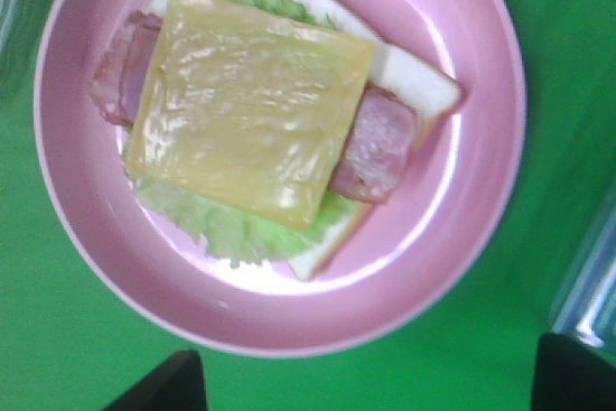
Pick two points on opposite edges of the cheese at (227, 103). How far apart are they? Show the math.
Real size ≈ 8.8 cm
Endpoints: (146, 80), (345, 138)
Size in the image = √((345 - 146)² + (138 - 80)²) = 207 px
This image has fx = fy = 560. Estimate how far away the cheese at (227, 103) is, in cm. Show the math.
Depth = focal length · real size / size in the image = 560 · 8.8 / 207 = 23.8 cm
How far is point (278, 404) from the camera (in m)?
0.284
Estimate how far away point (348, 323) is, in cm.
25.1
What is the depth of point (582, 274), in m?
0.255
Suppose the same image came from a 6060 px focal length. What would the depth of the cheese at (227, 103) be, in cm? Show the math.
Depth = focal length · real size / size in the image = 6060 · 8.8 / 207 = 257.6 cm
